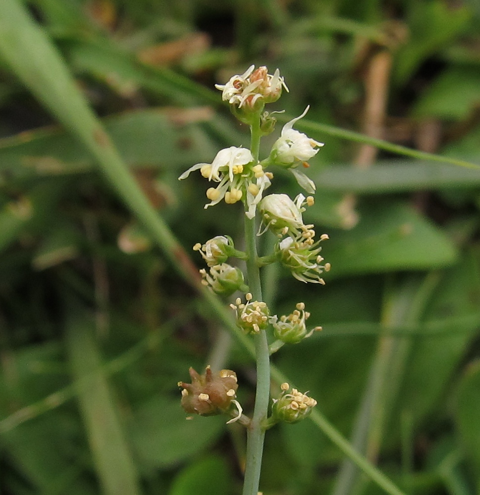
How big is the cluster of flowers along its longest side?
I'd say 2.8 cm.
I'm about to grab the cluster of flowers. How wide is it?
Close to 1.0 cm.
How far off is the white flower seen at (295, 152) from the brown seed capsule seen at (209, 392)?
They're about 2.1 cm apart.
